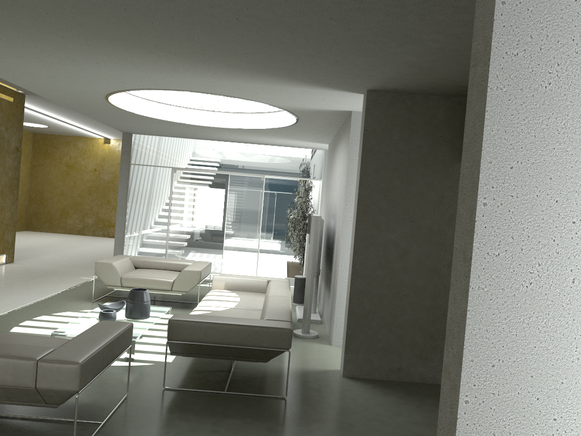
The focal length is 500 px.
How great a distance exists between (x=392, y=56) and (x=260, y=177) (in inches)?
243

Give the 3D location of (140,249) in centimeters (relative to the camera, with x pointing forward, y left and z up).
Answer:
(971, 290, -61)

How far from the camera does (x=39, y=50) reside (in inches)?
168

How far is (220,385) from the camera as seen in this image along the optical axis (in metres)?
4.27

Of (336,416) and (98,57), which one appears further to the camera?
(98,57)

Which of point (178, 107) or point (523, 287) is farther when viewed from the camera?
point (178, 107)

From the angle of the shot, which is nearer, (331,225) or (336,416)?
(336,416)

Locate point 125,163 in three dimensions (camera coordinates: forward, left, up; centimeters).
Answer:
(967, 317, 105)

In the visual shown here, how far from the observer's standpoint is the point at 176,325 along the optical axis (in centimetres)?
406

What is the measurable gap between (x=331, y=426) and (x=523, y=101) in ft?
8.97

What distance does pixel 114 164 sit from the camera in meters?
16.8

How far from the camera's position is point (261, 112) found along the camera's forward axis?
760cm

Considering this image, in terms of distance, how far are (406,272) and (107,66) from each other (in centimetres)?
336

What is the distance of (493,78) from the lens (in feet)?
5.74

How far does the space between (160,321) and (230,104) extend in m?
3.23

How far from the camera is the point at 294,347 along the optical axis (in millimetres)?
5587

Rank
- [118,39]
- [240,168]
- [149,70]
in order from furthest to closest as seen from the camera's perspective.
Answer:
1. [240,168]
2. [149,70]
3. [118,39]

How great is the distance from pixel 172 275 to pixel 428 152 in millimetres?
4190

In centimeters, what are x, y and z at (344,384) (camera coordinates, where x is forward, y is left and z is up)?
(454, -48, -150)

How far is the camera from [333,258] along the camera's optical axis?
6386 mm

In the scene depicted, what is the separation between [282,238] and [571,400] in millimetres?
14143

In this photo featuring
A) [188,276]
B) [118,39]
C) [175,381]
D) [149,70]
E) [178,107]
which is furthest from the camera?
[178,107]

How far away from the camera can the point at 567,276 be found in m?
1.77
